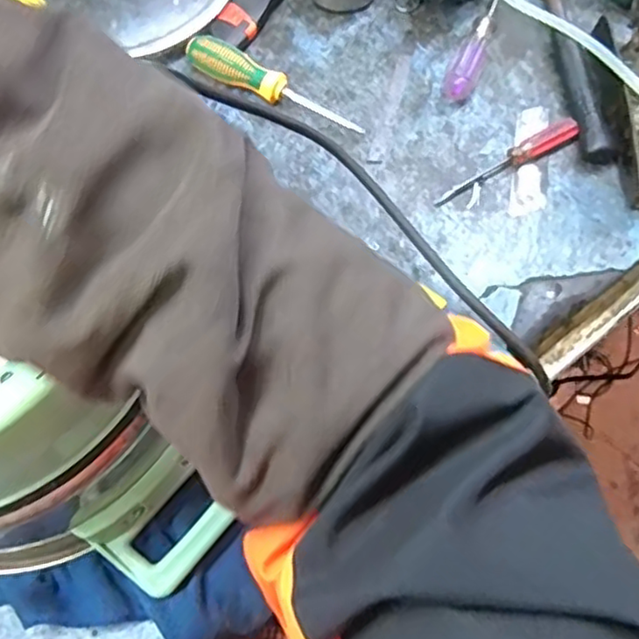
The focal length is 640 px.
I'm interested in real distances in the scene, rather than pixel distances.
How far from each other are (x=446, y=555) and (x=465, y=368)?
0.198 ft

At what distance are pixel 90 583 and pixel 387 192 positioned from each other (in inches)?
12.38

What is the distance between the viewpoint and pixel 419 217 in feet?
1.519

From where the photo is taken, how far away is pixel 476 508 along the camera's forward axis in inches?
7.84

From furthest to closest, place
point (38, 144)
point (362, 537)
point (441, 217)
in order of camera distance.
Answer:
point (441, 217) → point (362, 537) → point (38, 144)

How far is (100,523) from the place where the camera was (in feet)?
1.095

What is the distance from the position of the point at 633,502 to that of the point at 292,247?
3.893ft

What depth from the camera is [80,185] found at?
166mm

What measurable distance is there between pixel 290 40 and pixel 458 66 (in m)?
0.143

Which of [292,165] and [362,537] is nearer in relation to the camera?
[362,537]

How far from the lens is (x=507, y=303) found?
439 mm

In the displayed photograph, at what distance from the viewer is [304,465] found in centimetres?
20.9

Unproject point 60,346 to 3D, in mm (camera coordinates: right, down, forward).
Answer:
(-75, 7, 181)

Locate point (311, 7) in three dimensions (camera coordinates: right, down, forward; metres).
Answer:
(-0.008, -0.279, 0.544)

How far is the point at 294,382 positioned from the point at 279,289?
1.14 inches

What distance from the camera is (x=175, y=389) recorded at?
19.2cm

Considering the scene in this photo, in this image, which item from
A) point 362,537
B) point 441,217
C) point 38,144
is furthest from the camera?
point 441,217

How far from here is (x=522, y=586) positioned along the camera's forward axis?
18.5 cm

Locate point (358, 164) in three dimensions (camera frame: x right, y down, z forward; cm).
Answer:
(2.8, -11.9, 47.6)

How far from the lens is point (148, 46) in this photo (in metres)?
0.501

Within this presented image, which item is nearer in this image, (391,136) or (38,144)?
(38,144)

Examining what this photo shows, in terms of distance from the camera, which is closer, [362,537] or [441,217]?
[362,537]

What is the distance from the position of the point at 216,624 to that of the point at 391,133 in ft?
1.148
